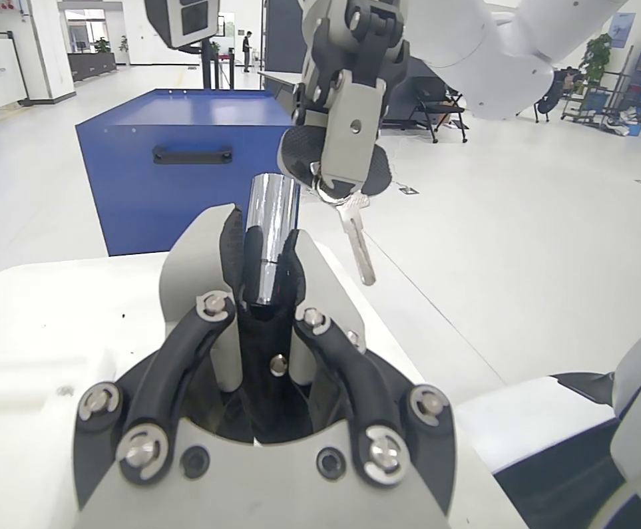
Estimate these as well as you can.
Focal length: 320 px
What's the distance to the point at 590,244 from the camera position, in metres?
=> 2.28 metres
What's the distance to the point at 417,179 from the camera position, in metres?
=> 2.95 metres
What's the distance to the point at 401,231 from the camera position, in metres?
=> 2.13 metres
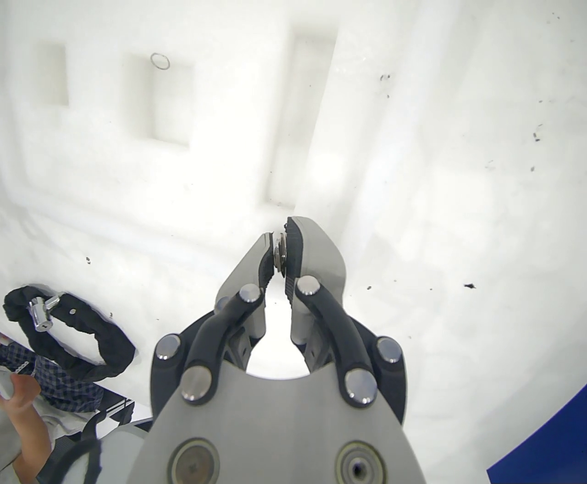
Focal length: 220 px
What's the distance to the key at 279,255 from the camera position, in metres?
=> 0.12 metres
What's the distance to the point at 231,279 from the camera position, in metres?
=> 0.10 metres
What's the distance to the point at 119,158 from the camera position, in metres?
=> 0.15 metres
